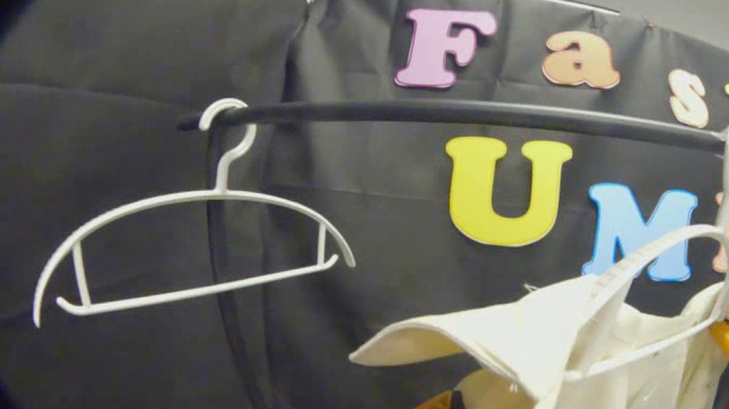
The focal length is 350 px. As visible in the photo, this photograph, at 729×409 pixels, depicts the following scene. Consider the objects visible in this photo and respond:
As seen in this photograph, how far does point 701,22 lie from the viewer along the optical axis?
129.1 cm

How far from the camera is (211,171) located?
1.061ft

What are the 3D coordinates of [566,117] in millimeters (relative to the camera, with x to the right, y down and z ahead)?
(137, -73, 206)

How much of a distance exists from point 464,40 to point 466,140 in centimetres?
42.8

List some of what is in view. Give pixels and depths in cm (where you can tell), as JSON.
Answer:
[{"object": "garment", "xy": [523, 343]}, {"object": "rail", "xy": [468, 114], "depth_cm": 23.4}, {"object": "empty hanger", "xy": [190, 253]}]

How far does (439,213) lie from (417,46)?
2.134ft

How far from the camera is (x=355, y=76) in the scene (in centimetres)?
112.6

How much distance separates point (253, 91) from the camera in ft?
3.462

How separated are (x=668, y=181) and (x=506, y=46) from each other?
2.369 feet

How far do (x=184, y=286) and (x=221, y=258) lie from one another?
59.8cm

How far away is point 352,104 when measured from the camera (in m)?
0.272

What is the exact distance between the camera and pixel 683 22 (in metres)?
1.432

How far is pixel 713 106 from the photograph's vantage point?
71.1cm

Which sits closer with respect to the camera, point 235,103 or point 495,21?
point 235,103

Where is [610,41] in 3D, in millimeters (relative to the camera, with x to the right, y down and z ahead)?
(789, -677, 855)

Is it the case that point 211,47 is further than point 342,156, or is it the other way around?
point 342,156

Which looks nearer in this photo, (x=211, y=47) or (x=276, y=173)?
(x=211, y=47)

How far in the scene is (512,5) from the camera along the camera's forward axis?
959 mm
